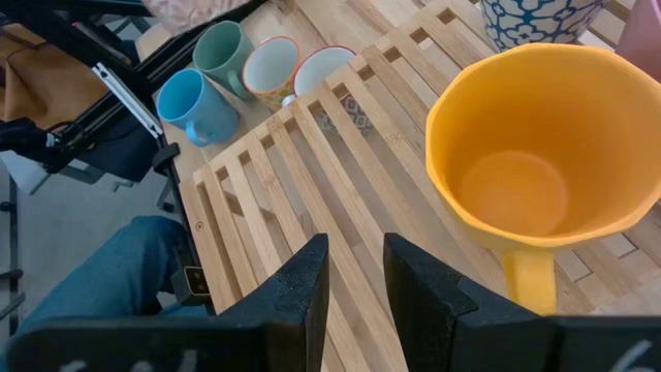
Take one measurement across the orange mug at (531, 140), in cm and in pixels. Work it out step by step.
Real size ≈ 8.6 cm
Edge pixels: (460, 74), (626, 229)
Size in pixels = √((626 − 460)² + (229 − 74)²) = 227 px
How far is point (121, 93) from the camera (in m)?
0.59
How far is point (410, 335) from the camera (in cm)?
8.1
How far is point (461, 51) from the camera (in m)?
0.27
